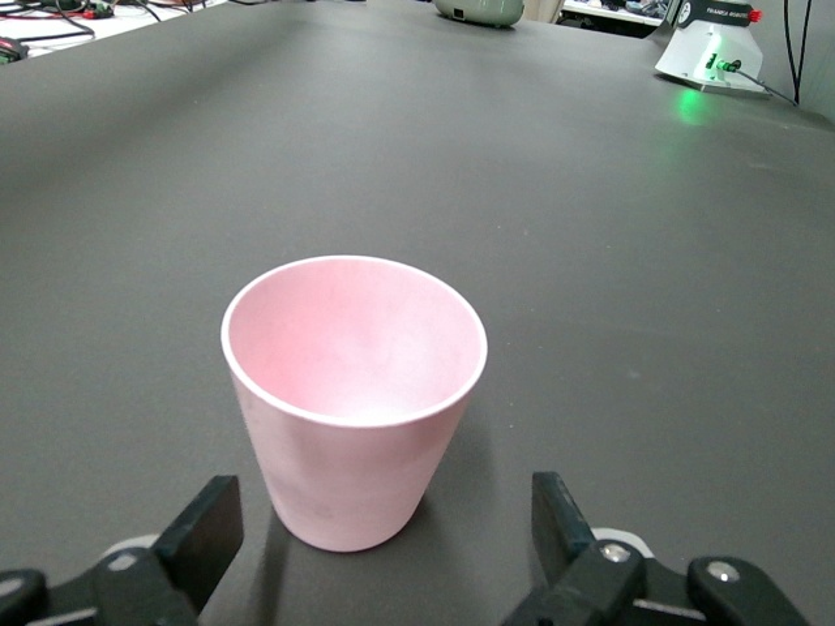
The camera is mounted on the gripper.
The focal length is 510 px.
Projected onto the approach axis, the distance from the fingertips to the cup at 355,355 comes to 3.2 centimetres.
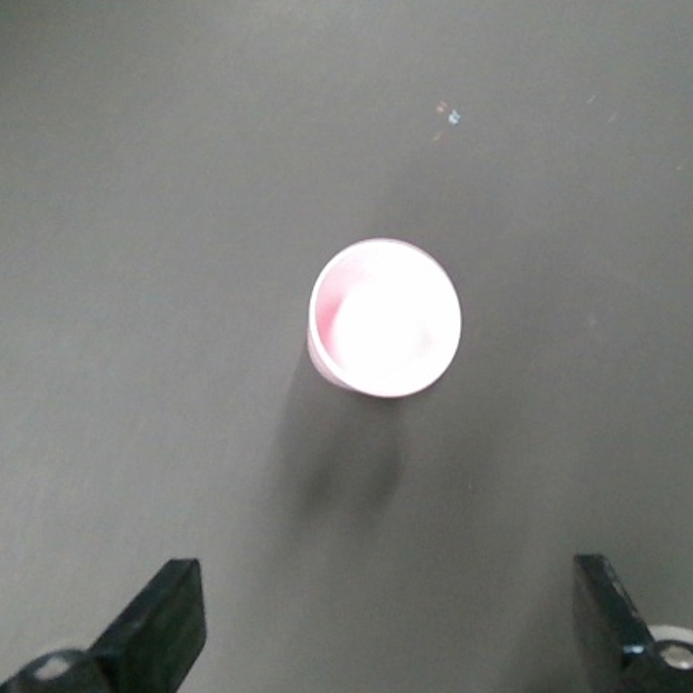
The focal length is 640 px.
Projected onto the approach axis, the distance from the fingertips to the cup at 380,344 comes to 20.0 centimetres.
